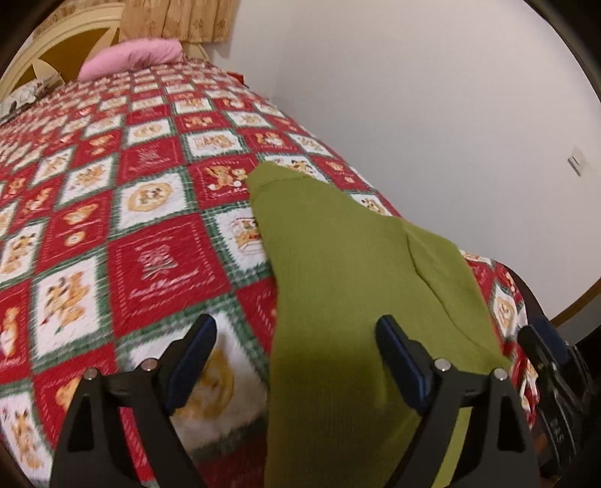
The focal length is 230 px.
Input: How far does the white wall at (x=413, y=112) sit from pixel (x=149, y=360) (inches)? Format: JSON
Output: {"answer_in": 51.8}
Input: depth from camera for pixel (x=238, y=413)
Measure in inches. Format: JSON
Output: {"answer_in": 4.1}
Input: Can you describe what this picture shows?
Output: An olive-green piece of fabric lies on a bed with a red and white patchwork-patterned cover, with a pink pillow at the far end and a pale wall beside it.
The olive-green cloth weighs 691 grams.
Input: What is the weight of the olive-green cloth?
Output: 691 grams
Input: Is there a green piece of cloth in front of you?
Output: Yes, there is.
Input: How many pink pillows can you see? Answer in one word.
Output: One
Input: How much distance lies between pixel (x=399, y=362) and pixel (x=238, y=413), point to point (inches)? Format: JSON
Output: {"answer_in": 3.5}
